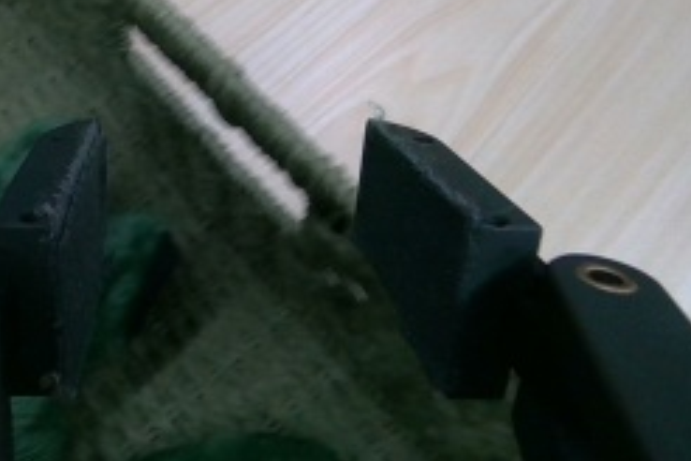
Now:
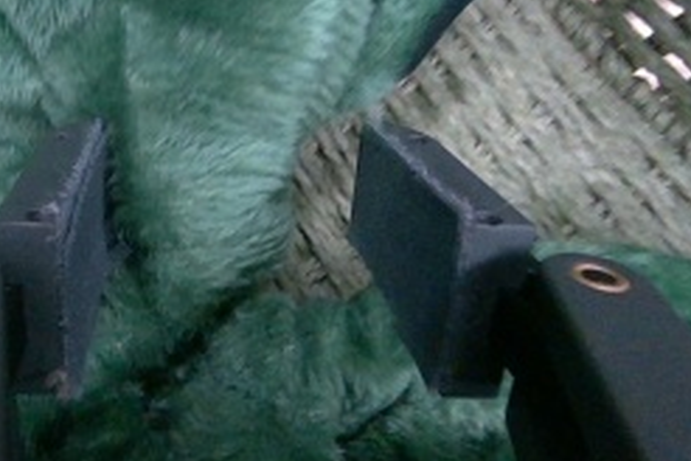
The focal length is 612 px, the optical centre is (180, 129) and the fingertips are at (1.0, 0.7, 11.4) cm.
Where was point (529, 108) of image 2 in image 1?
[240, 336]
